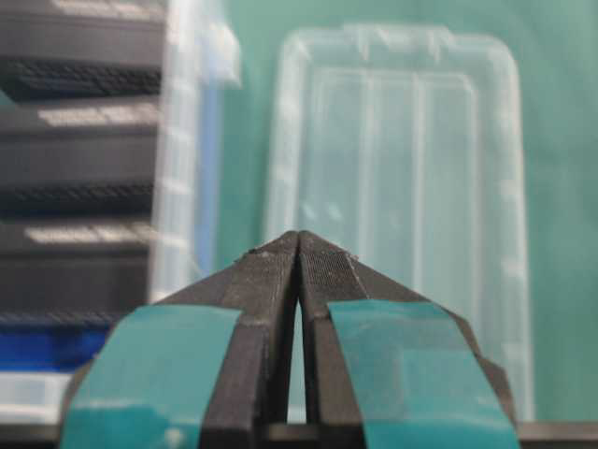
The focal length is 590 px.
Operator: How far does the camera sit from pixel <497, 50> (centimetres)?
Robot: Estimated at 51.5 cm.
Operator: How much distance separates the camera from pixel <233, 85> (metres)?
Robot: Around 0.524 m.
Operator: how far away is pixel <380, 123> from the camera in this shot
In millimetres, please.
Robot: Around 506 mm.
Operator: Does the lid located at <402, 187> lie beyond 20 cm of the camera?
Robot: Yes
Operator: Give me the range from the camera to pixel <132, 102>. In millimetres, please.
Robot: Approximately 390 mm.
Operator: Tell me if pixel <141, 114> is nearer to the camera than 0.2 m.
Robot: No
